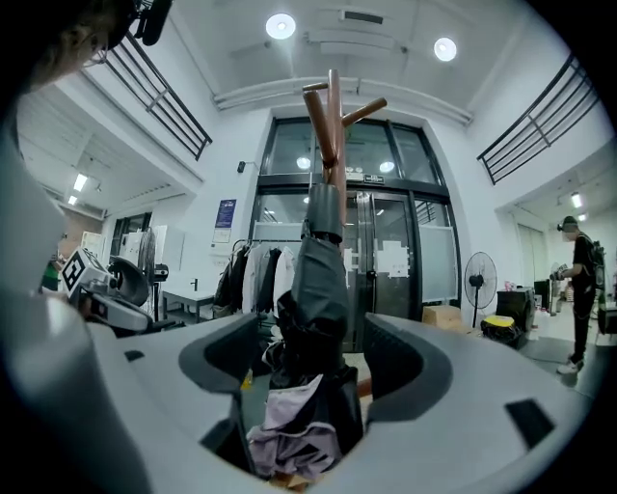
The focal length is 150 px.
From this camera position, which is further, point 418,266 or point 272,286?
point 418,266

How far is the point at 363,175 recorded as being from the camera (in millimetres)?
2100

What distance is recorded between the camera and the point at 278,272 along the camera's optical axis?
1.445m

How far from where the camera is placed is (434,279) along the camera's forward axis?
1.817 m

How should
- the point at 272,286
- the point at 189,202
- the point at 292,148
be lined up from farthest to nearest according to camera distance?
the point at 292,148 → the point at 189,202 → the point at 272,286

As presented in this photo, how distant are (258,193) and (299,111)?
207.3cm

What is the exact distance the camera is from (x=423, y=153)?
233.7 centimetres

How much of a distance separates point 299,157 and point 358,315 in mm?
2810

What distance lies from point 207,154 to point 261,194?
1.447 meters

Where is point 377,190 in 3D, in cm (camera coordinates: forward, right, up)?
(210.6, 109.3, 87.0)

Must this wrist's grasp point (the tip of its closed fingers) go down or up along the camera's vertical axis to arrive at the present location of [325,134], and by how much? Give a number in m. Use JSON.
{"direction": "up", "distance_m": 0.181}

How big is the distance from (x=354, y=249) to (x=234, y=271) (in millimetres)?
1558

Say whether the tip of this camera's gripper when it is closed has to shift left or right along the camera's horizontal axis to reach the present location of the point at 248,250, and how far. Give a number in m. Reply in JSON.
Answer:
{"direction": "left", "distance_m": 0.693}

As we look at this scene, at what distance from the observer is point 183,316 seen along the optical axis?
5.016 ft

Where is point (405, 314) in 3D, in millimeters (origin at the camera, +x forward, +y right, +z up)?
(1769, 1403, -995)

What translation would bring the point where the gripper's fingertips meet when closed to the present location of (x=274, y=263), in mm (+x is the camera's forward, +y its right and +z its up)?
(1414, -357, -144)

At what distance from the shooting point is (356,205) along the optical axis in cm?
210.0

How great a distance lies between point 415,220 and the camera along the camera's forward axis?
1.928 m

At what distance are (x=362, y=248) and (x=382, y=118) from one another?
9.834 ft

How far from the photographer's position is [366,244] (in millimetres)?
1988

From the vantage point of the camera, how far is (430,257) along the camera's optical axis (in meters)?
1.890

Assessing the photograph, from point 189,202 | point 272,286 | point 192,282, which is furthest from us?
point 189,202

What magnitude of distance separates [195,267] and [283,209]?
160.5 centimetres

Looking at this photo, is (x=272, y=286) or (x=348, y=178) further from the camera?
(x=348, y=178)

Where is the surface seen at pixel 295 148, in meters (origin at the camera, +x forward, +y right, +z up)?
(2.523, -0.252, 1.893)

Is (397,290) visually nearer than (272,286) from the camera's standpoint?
No

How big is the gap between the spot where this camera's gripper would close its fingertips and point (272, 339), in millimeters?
1769
